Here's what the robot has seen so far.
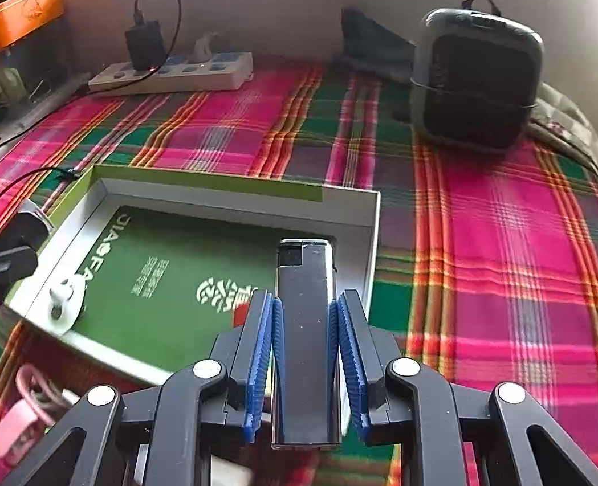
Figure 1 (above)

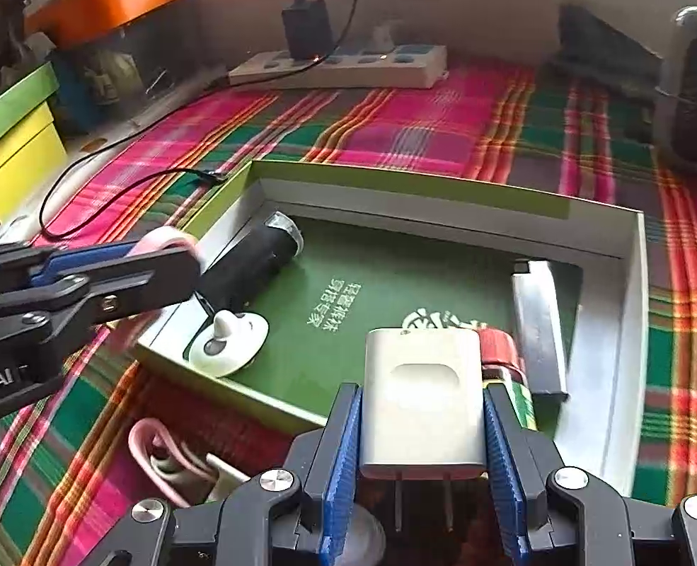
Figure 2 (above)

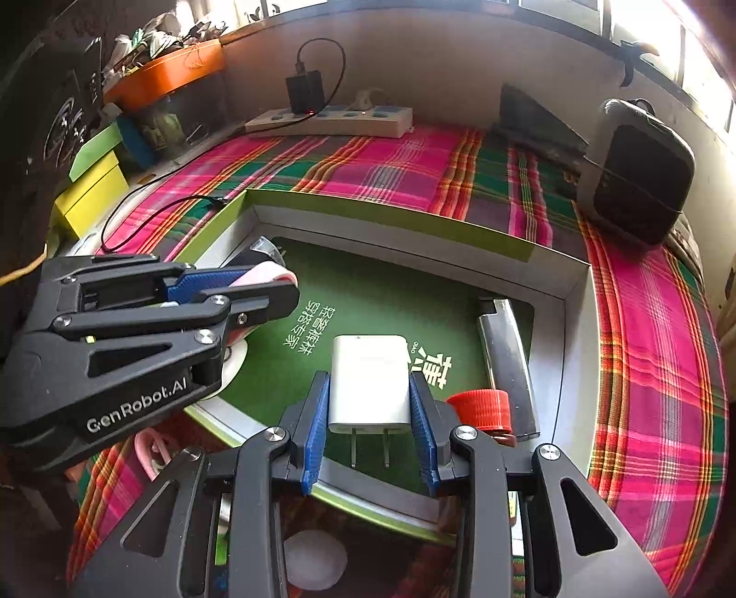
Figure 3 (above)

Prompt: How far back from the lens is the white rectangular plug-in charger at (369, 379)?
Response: 11.1cm or so.

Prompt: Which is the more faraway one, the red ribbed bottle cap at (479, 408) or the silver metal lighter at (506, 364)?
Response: The silver metal lighter sits farther back.

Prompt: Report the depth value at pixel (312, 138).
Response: Around 33.3cm.

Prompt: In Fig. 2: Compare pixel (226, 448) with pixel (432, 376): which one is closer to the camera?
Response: Looks like pixel (432, 376).

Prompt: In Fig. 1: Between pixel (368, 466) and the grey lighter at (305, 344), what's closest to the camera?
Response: Pretty sure it's the grey lighter at (305, 344).

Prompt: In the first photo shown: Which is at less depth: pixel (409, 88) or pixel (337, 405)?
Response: Pixel (337, 405) sits closer.

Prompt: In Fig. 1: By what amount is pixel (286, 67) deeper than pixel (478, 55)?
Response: Pixel (286, 67) sits 21.7cm further back.

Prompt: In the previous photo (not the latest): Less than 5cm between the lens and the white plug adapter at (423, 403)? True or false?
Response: false

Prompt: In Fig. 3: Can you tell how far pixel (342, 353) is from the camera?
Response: It's about 11.7cm away.

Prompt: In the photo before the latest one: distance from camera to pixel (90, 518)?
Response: I'd estimate 16.7cm.

